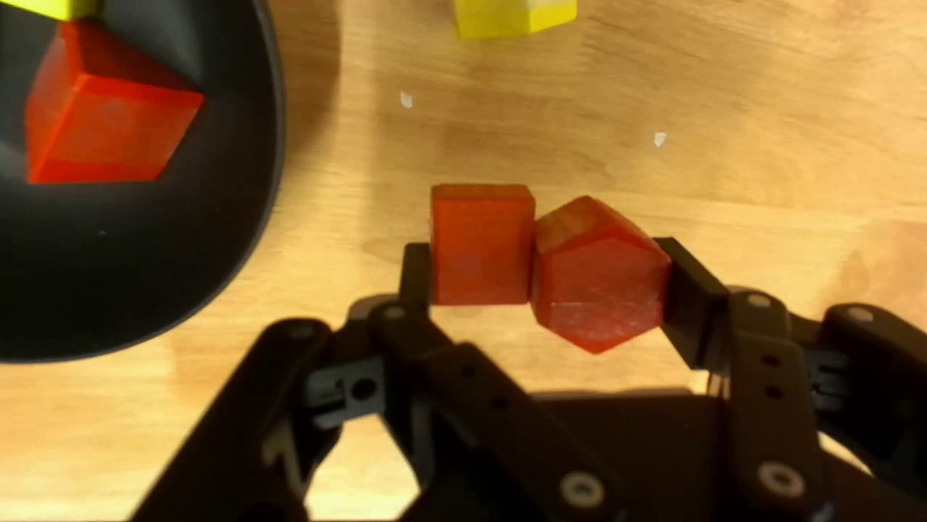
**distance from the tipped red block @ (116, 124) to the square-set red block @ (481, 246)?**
12.6 cm

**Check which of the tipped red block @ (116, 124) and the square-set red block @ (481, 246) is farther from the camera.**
the tipped red block

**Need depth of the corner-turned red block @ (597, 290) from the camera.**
14.3 cm

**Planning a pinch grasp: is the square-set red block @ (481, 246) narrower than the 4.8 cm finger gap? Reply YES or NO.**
YES

